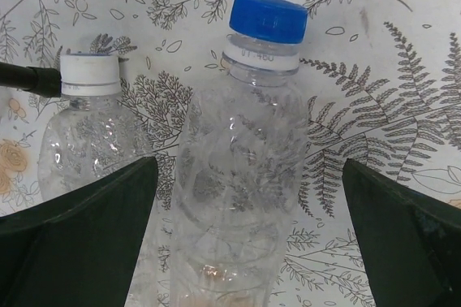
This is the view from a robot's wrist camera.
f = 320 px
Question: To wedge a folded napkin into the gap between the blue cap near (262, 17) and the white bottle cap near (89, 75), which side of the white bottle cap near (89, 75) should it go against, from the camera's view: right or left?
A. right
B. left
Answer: A

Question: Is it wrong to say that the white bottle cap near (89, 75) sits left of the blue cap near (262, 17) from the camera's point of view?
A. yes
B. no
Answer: B

